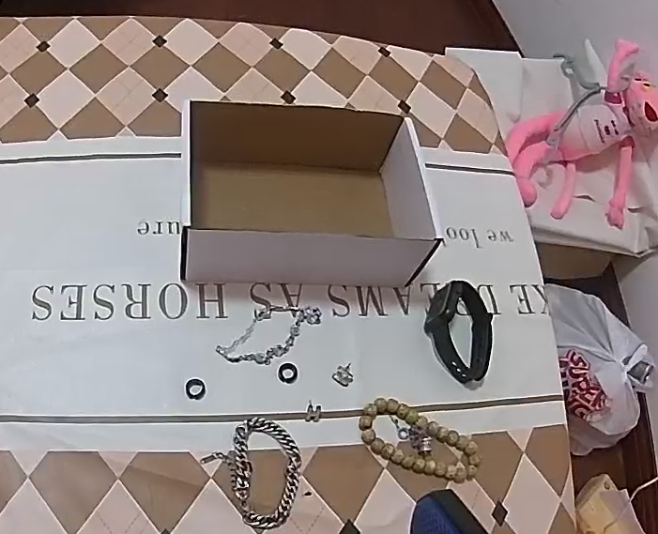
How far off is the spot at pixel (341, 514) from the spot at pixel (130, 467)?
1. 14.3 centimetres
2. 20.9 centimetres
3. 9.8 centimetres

1. 14.3 centimetres

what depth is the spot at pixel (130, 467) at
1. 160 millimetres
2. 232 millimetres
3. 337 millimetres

3. 337 millimetres

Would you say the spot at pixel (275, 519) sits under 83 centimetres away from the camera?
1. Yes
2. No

1. Yes

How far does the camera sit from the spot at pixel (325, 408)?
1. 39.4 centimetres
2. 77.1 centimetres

1. 39.4 centimetres

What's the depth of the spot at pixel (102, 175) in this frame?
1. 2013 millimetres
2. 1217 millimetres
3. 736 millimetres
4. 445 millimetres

4. 445 millimetres

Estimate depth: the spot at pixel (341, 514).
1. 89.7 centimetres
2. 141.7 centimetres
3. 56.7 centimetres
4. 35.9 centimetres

4. 35.9 centimetres

